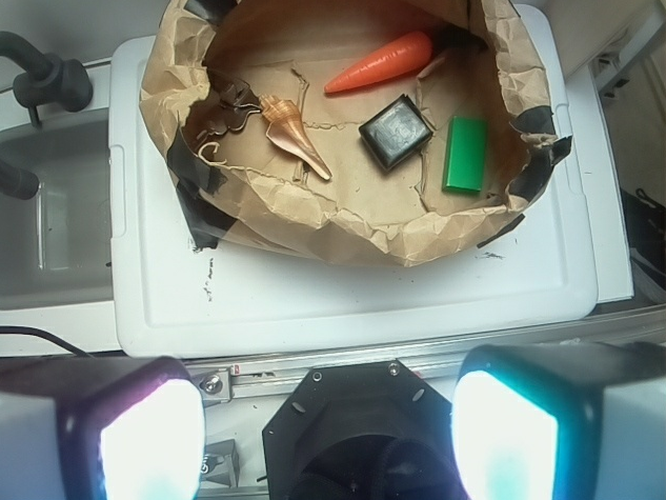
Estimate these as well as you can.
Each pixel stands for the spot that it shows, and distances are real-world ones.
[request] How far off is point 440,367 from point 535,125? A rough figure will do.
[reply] About 19 centimeters, straight-line.
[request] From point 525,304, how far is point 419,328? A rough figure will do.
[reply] It's about 9 centimeters.
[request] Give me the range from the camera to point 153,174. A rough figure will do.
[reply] I'd estimate 29 centimeters.
